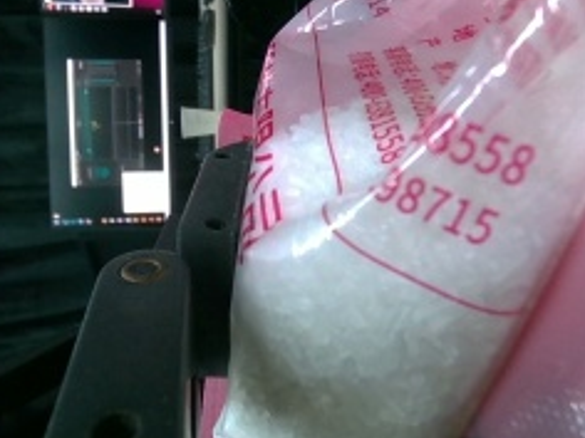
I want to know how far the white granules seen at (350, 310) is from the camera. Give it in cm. 6.6cm
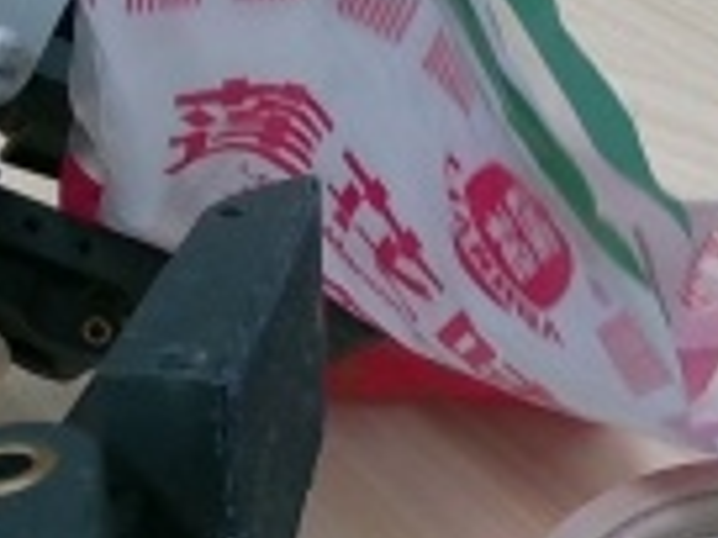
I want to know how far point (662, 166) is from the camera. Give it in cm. 36.2cm
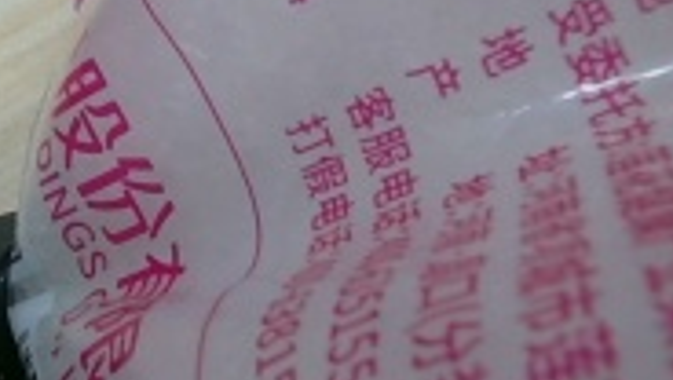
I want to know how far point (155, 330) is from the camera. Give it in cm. 6.9cm
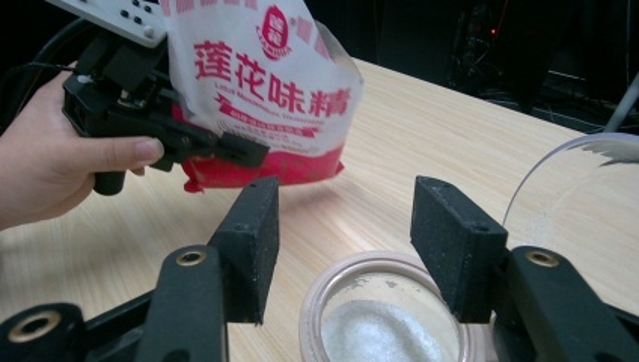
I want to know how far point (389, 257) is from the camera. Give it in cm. 17.1cm
